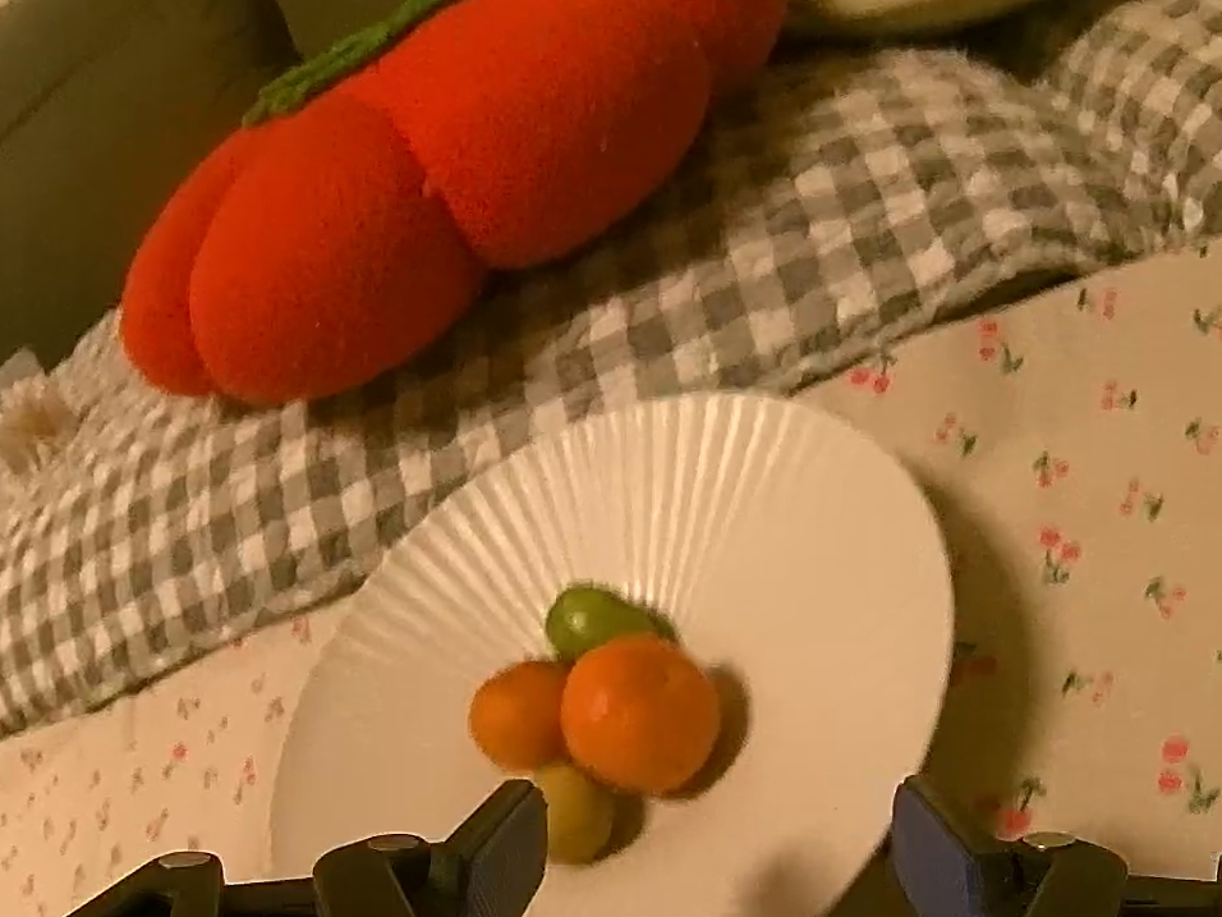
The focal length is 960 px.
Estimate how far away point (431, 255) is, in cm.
33.0
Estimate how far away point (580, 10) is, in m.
0.316
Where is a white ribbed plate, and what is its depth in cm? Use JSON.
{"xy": [786, 548], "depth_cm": 27.1}
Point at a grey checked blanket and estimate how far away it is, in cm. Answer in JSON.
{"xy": [864, 196], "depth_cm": 34.3}
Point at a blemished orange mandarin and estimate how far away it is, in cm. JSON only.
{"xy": [638, 698], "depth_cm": 24.0}
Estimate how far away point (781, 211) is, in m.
0.354
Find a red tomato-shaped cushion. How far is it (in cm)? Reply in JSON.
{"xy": [545, 104], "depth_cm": 31.3}
